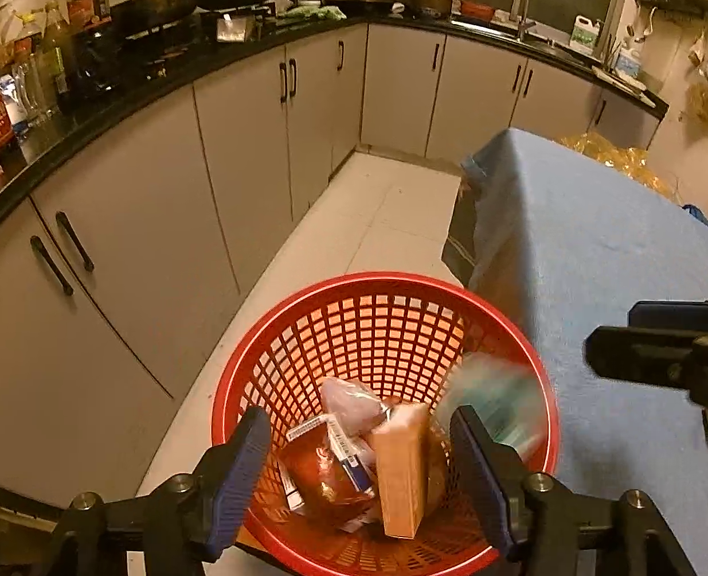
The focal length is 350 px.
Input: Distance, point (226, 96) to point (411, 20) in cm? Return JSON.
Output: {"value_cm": 109.4}
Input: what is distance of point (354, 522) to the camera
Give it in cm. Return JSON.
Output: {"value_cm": 22.0}
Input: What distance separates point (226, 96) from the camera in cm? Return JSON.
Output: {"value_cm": 68.4}
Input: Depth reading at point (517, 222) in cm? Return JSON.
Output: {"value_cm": 34.2}
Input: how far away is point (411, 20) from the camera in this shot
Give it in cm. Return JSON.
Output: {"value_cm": 124.3}
